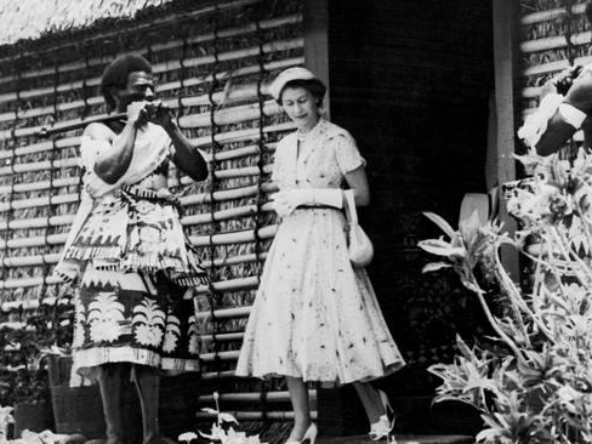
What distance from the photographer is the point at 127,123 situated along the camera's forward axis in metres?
5.98

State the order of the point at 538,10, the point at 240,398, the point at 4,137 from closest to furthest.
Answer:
the point at 538,10 → the point at 240,398 → the point at 4,137

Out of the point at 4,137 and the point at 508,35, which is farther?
the point at 4,137

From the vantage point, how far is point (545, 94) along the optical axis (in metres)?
4.92

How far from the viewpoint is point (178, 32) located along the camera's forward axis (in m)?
7.50

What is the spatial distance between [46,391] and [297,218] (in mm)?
2018

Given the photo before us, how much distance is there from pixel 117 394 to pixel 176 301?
52cm

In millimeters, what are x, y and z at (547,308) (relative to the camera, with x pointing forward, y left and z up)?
(3680, -697, -240)

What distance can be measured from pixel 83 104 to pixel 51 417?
1.97 m

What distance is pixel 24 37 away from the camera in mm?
7743

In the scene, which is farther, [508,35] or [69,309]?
[69,309]

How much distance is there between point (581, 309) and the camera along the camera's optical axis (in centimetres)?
356

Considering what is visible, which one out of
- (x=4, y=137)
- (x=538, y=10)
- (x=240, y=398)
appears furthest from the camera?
(x=4, y=137)

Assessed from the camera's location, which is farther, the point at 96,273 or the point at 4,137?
the point at 4,137

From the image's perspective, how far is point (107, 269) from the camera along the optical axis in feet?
19.6

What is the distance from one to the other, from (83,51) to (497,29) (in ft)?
9.84

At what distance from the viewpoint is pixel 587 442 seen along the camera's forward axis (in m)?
3.27

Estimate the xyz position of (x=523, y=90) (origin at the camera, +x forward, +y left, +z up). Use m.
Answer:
(5.86, -1.00, 0.58)

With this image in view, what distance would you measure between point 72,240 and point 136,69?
0.84 m

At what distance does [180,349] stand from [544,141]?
2125mm

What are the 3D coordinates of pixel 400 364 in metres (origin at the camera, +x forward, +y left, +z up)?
(5.94, -0.47, -0.64)

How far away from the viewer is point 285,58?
22.5 feet

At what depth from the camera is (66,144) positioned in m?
8.09
